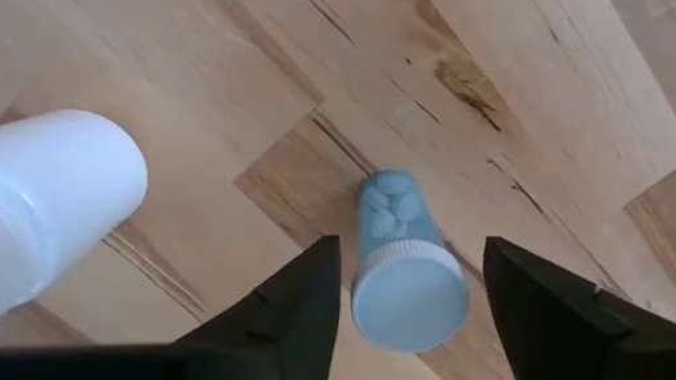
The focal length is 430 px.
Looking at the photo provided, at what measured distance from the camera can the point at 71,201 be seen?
11.1 centimetres

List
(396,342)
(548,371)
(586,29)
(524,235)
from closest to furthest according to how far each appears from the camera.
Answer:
(548,371)
(396,342)
(586,29)
(524,235)

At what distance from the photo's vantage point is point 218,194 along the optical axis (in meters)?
0.151

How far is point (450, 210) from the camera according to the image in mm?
151

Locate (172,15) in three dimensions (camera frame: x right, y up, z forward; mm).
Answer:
(-49, 53, 130)

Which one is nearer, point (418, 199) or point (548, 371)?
point (548, 371)

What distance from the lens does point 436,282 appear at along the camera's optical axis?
3.63 inches

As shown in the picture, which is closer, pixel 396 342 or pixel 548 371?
pixel 548 371

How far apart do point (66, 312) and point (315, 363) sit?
0.438 feet

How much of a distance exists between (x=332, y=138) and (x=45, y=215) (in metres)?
0.080

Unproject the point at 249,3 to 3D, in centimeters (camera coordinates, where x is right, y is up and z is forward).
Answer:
(-2.6, 5.6, 12.8)

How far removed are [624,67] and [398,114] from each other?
0.076 meters

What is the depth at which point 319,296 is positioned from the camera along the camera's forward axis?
8.1cm

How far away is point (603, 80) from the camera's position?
5.21 inches

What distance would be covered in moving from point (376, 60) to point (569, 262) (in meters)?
0.106

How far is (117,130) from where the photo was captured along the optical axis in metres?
0.141

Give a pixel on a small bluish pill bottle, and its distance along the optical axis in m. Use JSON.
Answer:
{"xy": [402, 269], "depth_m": 0.091}

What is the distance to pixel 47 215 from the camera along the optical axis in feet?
0.340
